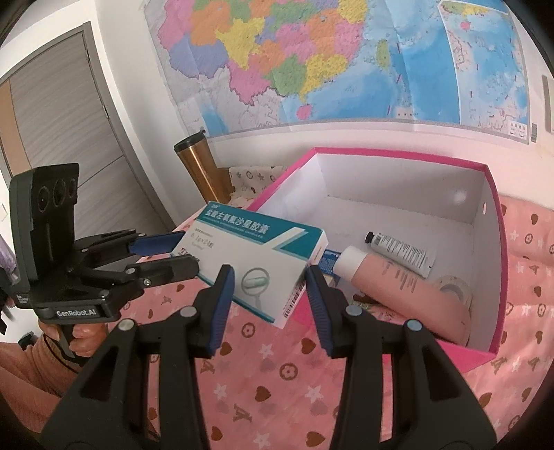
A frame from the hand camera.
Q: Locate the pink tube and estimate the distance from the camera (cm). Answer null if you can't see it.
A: (398,287), 16.1 centimetres
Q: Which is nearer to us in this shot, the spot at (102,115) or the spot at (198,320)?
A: That would be the spot at (198,320).
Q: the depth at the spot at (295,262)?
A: Its depth is about 12.1 centimetres.
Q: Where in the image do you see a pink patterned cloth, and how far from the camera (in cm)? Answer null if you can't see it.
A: (277,381), 17.9 centimetres
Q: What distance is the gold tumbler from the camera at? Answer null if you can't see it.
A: Close to 48.8 centimetres.
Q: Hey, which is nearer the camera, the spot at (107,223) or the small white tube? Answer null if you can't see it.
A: Looks like the small white tube.
